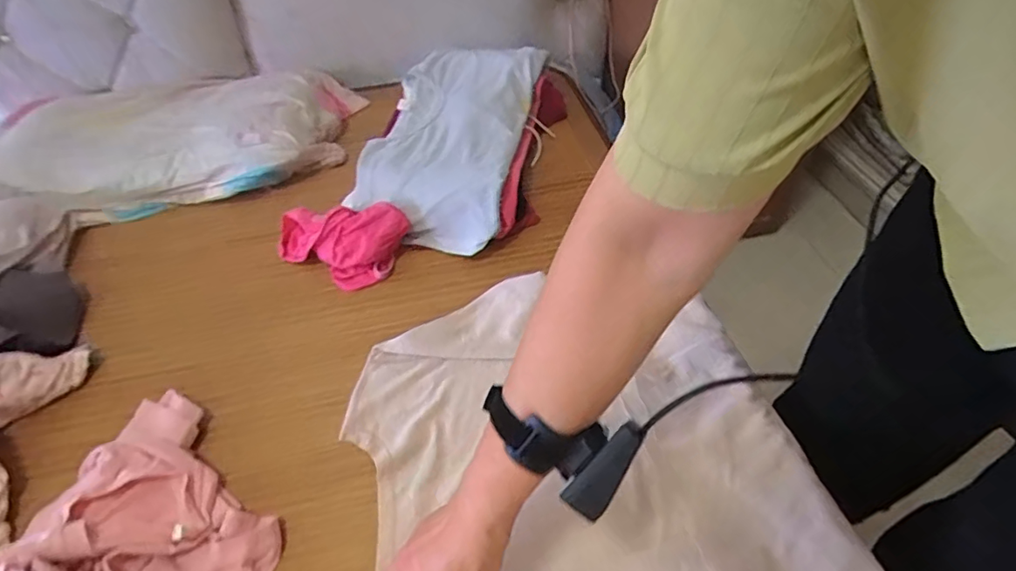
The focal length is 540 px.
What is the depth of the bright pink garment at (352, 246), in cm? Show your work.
Endpoints: (278, 244), (406, 235)
True size ~ 18.0 cm
Size in the image = sqrt((406 - 278)**2 + (244 - 235)**2) = 128 px
Depth = focal length * true size / size in the image = 540 * 18.0 / 128 = 75.9 cm
